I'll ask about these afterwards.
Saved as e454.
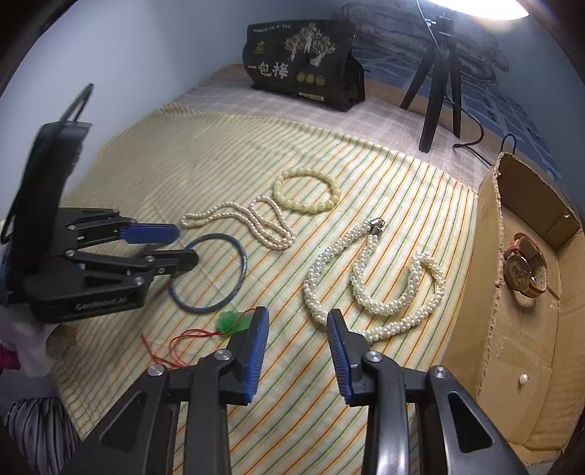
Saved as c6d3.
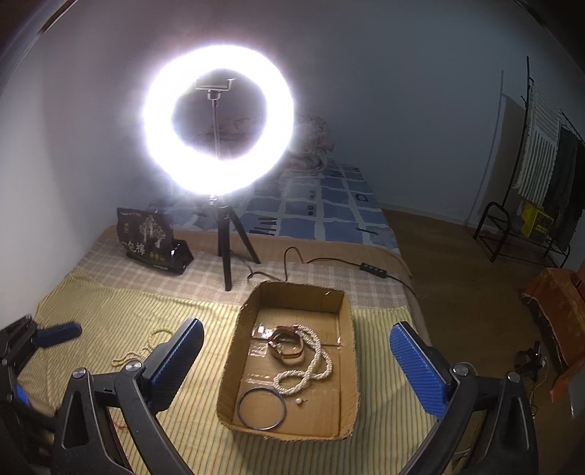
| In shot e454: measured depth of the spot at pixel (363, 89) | 0.279 metres |
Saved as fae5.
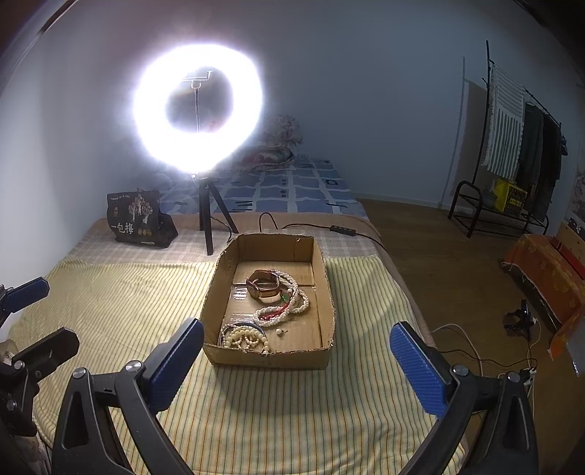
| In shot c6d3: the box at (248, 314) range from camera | 0.374 metres |
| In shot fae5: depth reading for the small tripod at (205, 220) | 0.496 metres |
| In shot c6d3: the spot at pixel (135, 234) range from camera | 0.472 metres |
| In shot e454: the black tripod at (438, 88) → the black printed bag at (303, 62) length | 0.201 metres |
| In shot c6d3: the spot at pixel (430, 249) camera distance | 1.283 metres |
